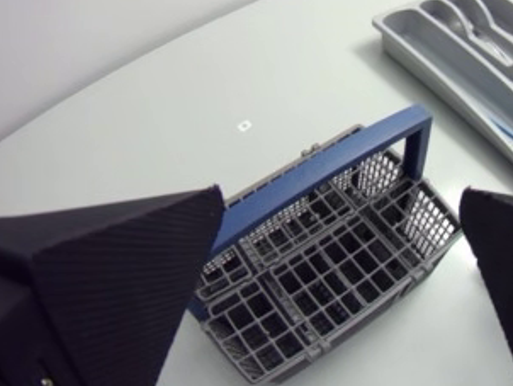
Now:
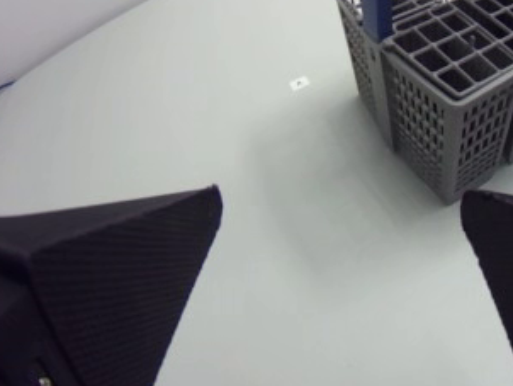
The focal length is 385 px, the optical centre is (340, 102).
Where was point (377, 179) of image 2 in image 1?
[221, 362]
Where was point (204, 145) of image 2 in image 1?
hidden
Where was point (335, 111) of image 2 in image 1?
hidden
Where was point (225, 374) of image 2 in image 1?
out of view
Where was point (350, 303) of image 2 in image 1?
out of view
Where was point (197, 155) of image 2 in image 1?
hidden
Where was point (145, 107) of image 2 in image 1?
hidden
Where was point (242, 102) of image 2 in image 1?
hidden
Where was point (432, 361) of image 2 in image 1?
out of view
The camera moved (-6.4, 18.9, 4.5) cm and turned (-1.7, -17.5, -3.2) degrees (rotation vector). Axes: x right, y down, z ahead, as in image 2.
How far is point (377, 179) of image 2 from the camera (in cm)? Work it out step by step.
In image 1: (221, 362)
Lens distortion: too large to triangulate
Estimated depth ≈ 30.0 cm
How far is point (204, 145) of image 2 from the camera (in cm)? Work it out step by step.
In image 1: hidden, so can't triangulate
Estimated depth ≈ 35.5 cm
